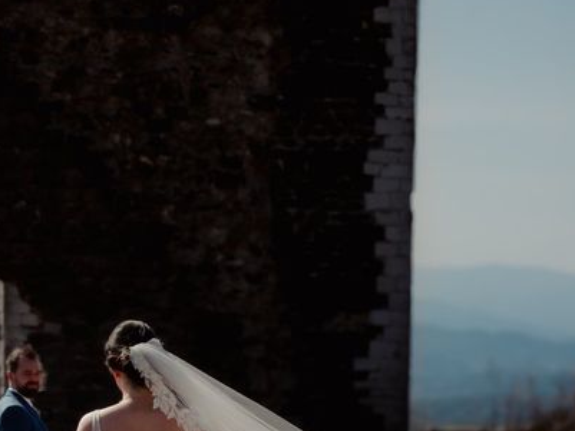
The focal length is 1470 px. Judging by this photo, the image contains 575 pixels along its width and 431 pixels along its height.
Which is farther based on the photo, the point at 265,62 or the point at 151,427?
the point at 265,62

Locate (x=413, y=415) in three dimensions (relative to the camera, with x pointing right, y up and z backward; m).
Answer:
(1.23, -1.97, -14.52)

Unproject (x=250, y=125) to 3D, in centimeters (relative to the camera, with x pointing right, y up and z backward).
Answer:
(-30, 72, -1164)

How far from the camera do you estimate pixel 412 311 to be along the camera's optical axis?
44.4 ft

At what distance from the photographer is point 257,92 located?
11.6 meters

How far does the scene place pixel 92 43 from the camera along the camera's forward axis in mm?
11218

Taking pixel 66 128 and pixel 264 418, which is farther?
pixel 66 128

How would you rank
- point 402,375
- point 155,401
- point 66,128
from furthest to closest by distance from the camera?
point 402,375 > point 66,128 > point 155,401

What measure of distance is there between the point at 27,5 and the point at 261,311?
10.1ft

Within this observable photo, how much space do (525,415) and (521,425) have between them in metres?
0.20

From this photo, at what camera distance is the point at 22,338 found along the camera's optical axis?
11.9 m

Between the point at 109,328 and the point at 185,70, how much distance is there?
2095mm

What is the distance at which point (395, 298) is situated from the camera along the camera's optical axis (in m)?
13.1

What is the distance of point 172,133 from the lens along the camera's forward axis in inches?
449

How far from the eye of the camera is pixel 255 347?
1178 cm

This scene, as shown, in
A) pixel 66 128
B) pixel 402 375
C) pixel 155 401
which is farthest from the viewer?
pixel 402 375

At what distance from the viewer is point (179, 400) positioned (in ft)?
19.7

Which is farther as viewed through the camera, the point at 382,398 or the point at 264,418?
the point at 382,398

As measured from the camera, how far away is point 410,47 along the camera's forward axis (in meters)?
13.5

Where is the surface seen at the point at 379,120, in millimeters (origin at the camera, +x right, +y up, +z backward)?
(829, 856, -13279)

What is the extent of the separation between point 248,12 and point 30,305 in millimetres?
2855

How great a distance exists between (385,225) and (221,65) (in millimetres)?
2525

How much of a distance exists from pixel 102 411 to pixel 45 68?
18.1 ft
